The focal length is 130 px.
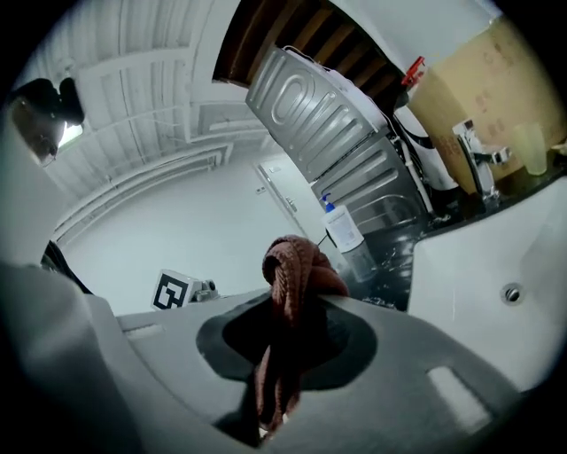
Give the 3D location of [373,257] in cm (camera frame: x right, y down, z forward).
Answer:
(22.3, 8.7, 30.5)

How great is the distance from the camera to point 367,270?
27.6 cm

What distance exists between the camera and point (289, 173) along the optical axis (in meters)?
2.838

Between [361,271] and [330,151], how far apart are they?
60.5cm

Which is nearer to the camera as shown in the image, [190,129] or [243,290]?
[190,129]

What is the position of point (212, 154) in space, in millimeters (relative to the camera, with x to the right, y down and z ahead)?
(-1184, -1098, 1831)

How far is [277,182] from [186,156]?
1666 mm

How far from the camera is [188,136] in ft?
4.158

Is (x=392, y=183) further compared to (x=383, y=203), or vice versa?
(x=383, y=203)

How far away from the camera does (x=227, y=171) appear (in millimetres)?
2203

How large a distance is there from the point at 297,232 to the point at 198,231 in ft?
5.442

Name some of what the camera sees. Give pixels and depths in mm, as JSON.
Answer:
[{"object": "bunched cloth", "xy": [290, 275], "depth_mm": 85}]

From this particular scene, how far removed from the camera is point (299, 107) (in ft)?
1.977

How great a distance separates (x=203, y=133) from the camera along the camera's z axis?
1.486 meters

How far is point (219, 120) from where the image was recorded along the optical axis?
1533 millimetres

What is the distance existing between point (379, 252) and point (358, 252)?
78 mm

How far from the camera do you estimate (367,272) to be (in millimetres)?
271

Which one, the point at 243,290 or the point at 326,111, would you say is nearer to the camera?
the point at 326,111
